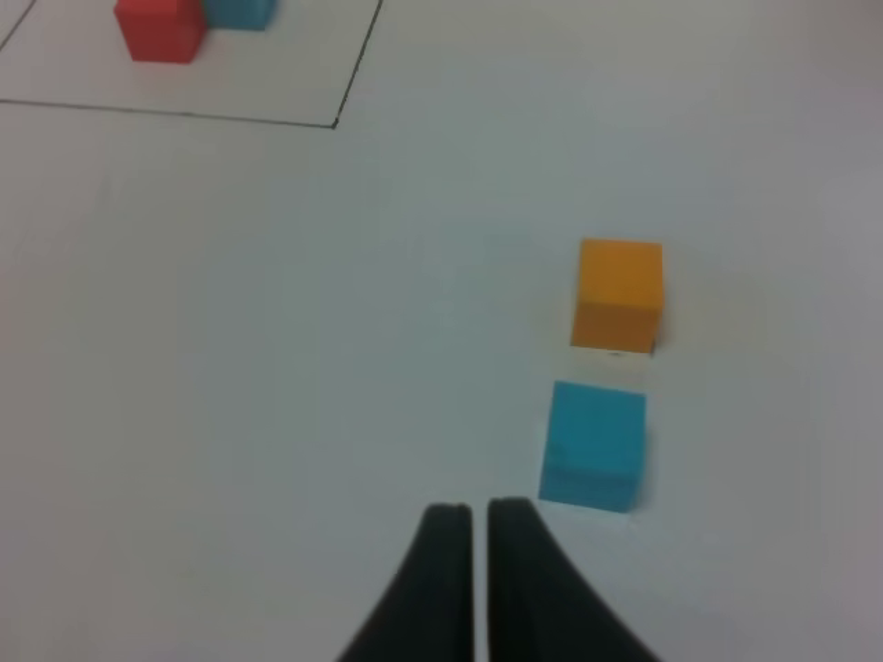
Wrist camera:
[INFO] left or right the cyan-blue block at (596,444): Right
[INFO] the orange cube at (621,299) L/R: Right
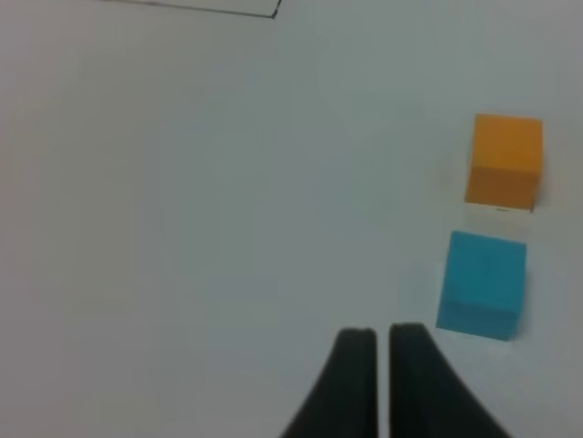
[INFO] left or right the orange cube at (506,168): Right
[INFO] the cyan-blue block at (483,287) L/R: Right
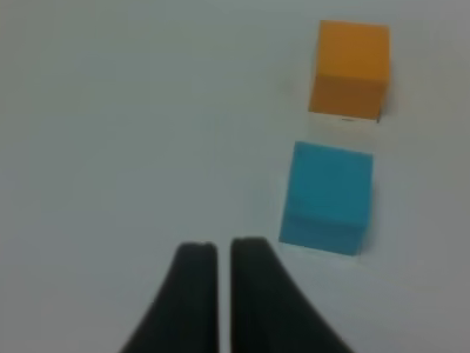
[INFO] left or right the orange cube at (351,77): Right
[INFO] the cyan-blue block at (328,201) L/R: Right
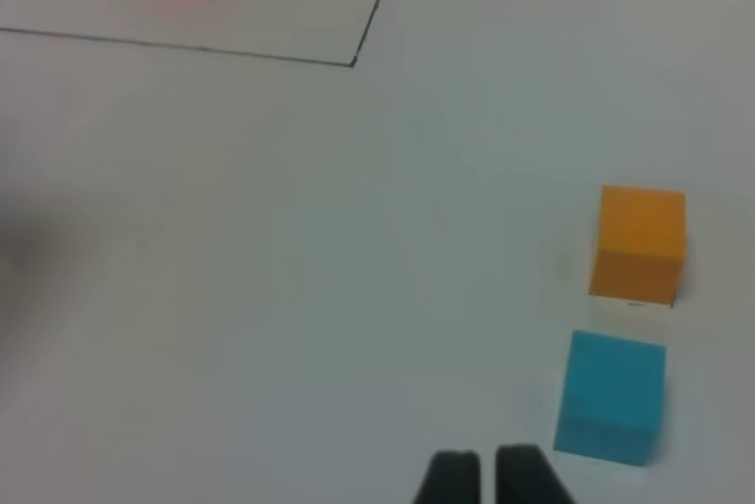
[INFO] left or right the cyan-blue block at (612,402): Right
[INFO] the orange cube at (640,254) L/R: Right
